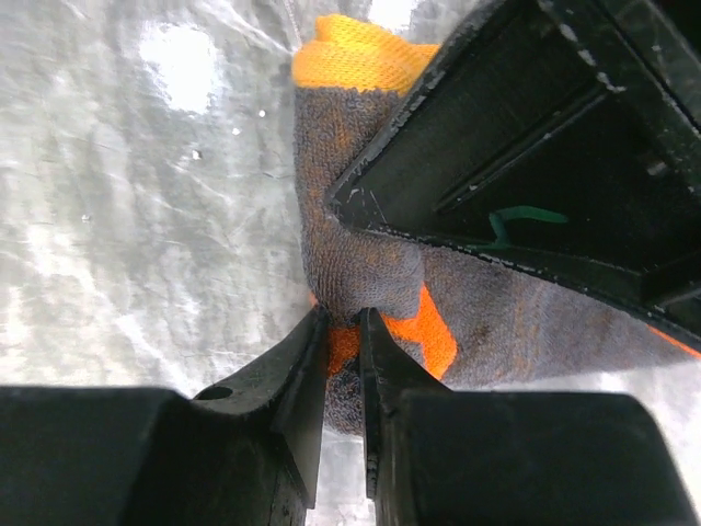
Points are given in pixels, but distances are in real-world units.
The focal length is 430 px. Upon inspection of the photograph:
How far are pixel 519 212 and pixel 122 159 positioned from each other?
0.13 meters

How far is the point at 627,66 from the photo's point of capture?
0.06 m

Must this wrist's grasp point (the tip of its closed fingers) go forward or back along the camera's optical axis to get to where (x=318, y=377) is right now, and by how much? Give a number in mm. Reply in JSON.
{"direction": "back", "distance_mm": 37}

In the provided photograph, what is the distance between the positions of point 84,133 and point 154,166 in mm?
24

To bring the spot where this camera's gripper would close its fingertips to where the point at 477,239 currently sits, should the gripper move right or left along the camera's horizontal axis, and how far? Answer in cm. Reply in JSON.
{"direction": "right", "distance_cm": 3.5}

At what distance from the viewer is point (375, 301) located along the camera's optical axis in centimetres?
14.1

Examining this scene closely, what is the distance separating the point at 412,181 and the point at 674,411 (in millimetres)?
195

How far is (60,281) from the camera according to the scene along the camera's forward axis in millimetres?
152

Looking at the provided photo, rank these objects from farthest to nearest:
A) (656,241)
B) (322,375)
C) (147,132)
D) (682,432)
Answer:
(682,432) → (147,132) → (322,375) → (656,241)

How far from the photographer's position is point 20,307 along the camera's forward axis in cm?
15.3

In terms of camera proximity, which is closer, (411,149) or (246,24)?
(411,149)

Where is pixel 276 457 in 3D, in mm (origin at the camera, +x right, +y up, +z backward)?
(-12, -29, -63)

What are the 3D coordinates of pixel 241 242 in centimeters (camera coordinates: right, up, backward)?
(-4.3, 0.7, -15.7)

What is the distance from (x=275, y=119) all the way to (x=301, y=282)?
0.06 metres

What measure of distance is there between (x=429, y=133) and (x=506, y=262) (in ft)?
0.11

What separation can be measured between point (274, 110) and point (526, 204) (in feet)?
0.30

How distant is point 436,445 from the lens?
0.03 meters

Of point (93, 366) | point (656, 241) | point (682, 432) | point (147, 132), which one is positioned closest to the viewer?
point (656, 241)

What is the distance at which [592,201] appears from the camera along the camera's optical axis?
86mm

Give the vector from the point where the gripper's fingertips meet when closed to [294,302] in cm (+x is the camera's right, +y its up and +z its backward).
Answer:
(-2.0, 0.2, -1.7)

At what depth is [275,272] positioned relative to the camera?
0.530 feet

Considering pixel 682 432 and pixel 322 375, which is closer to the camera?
pixel 322 375

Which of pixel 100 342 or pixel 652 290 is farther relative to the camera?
pixel 100 342

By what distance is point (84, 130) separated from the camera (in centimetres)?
14.0

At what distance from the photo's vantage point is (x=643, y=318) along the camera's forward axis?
8.7 cm

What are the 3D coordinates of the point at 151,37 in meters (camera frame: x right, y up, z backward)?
(-0.066, 0.071, -0.135)

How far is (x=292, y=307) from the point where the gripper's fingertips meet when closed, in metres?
0.03
